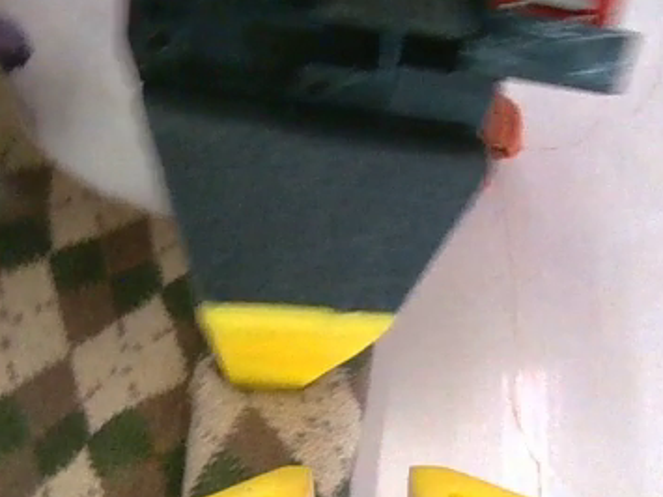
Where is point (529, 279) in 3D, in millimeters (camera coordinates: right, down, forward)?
(56, 9, 205)

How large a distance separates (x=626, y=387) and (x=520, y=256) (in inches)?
1.77

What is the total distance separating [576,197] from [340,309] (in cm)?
12.1

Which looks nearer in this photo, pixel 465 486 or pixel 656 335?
pixel 465 486

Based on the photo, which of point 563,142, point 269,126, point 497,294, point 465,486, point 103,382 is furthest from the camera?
point 563,142

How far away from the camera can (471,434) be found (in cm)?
17.8

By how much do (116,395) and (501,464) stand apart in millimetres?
90

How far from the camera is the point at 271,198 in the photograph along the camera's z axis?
119 millimetres

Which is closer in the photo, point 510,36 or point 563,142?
point 510,36

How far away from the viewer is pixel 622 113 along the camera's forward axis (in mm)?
249

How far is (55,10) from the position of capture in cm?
21.7

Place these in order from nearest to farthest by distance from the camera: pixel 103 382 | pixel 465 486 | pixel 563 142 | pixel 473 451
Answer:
1. pixel 465 486
2. pixel 103 382
3. pixel 473 451
4. pixel 563 142

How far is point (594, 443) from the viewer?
183mm

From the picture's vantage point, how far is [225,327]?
13.2cm

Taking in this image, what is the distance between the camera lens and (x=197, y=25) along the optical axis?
11.0 centimetres

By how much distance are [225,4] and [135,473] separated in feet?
0.30

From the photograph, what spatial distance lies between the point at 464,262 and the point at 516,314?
0.066 ft

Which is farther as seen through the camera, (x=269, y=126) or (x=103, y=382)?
(x=103, y=382)

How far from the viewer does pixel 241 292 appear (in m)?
0.13

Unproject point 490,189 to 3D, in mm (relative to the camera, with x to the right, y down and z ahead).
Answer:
(47, -18, 218)

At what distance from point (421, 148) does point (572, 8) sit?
33mm

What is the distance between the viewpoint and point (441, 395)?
18.1 centimetres

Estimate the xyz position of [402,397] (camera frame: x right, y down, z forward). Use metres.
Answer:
(0.017, 0.036, 0.179)
